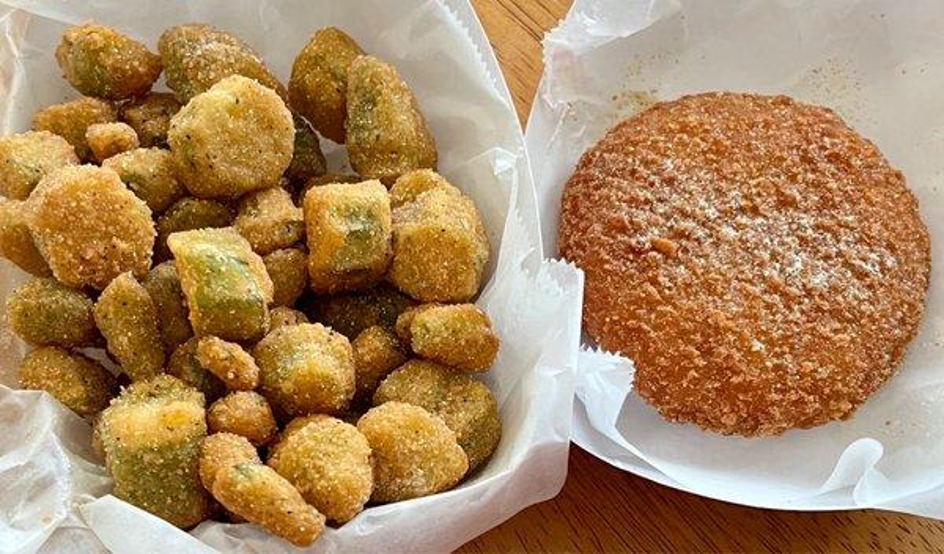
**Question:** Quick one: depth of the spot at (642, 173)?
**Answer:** 50.9 cm

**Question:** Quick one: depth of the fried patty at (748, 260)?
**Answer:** 49.8 cm

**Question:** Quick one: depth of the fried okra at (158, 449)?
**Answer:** 42.7 cm

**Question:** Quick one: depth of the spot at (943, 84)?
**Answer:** 53.3 cm

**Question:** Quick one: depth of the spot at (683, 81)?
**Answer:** 54.5 cm

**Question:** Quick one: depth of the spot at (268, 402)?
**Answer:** 44.5 cm

